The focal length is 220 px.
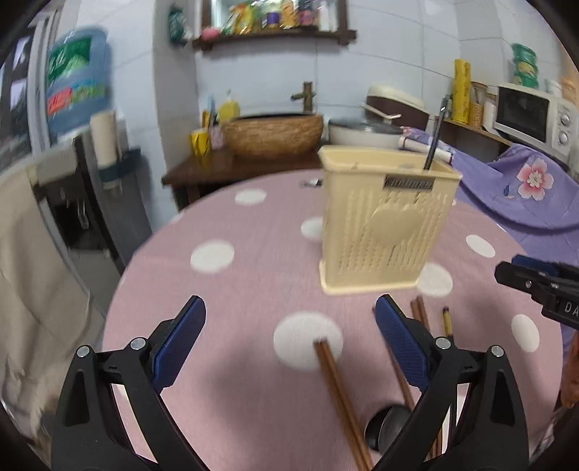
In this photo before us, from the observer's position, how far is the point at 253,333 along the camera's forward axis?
21.5 centimetres

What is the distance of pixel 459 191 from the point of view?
57.9cm

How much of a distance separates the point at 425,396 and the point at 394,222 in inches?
6.95

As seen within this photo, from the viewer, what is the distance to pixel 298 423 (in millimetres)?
136

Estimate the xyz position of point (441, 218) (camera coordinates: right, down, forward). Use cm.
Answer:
(15.9, -1.6, 19.4)

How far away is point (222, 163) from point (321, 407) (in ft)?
2.48

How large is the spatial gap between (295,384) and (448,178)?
23.6 cm

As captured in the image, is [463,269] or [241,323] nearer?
[241,323]

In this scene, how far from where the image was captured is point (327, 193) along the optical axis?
7.88 inches

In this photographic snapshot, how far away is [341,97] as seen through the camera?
0.93m

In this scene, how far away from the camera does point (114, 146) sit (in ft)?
1.55

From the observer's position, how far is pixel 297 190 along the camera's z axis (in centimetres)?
50.6

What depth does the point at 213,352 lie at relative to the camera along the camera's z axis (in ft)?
0.64

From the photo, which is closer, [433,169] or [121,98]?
[433,169]

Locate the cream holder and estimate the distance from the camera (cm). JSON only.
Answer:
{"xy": [384, 225], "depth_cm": 19.9}

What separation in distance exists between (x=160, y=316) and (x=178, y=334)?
197 mm

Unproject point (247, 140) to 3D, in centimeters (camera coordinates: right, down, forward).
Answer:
(-13.4, -30.0, 66.3)
